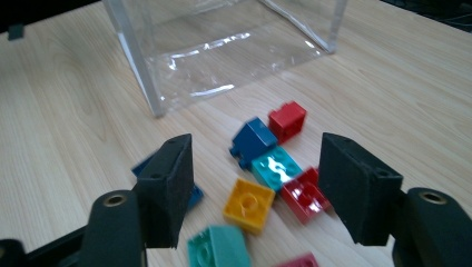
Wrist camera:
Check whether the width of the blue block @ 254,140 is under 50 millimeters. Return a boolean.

True

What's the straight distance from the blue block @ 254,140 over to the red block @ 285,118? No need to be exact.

36 millimeters.

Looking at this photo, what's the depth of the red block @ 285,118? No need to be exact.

220 millimeters.

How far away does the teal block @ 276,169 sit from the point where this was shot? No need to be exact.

205 millimeters.

